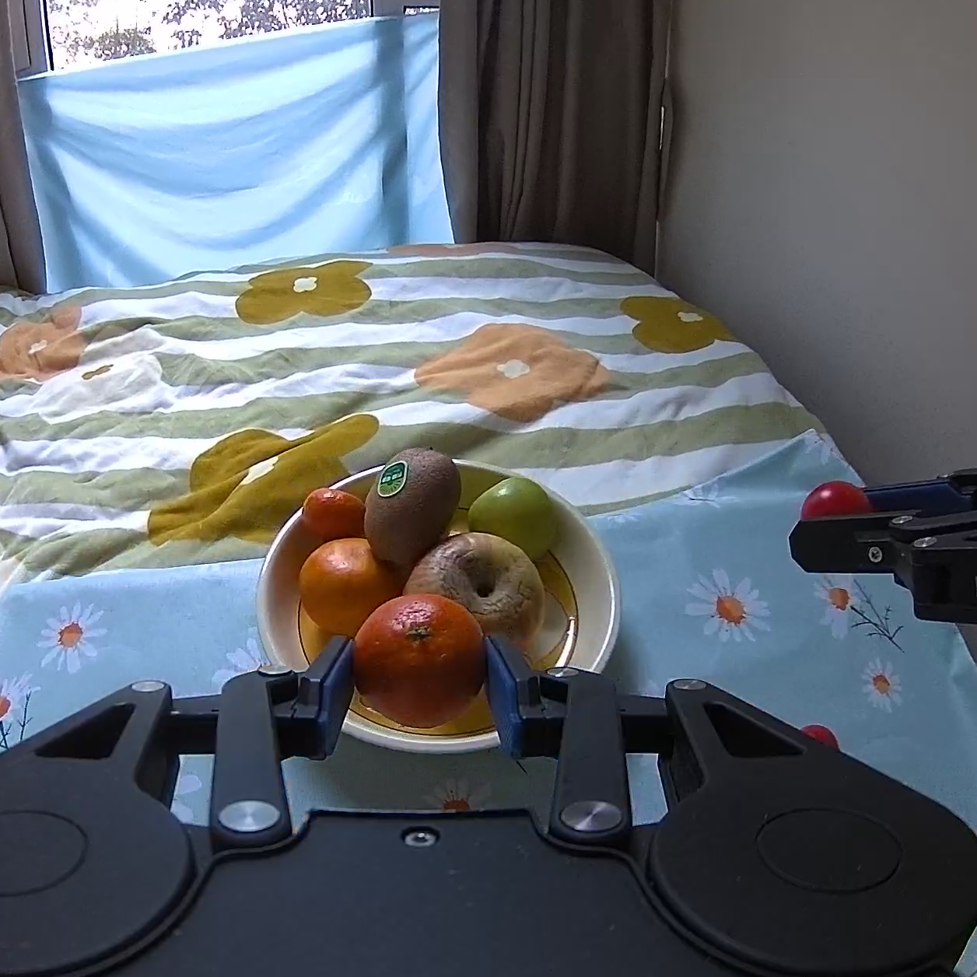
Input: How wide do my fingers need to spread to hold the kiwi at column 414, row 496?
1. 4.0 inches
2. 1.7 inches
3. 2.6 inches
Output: 2
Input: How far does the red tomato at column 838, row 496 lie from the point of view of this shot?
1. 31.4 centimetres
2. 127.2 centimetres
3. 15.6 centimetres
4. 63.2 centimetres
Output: 3
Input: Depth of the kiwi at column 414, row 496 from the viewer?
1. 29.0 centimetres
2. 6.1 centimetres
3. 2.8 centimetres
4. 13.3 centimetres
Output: 1
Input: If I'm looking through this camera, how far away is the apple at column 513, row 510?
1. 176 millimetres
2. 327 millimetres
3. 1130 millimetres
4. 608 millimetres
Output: 2
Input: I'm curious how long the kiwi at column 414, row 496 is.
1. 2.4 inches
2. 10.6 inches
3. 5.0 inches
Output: 1
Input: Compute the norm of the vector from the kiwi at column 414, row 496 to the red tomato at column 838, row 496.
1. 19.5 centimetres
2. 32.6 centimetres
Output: 1
